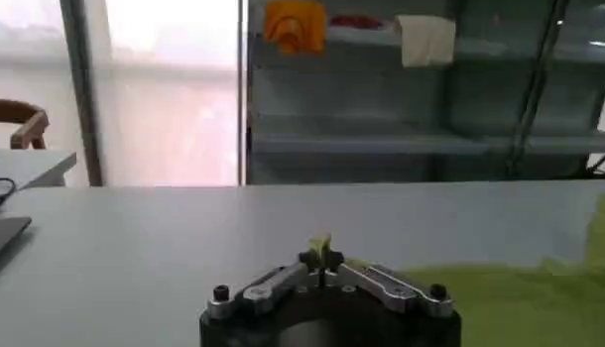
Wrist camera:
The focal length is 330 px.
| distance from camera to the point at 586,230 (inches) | 18.5 |
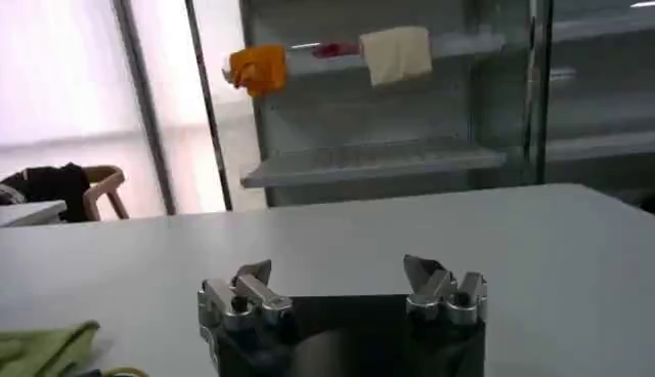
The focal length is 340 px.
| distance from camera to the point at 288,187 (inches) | 60.8 |
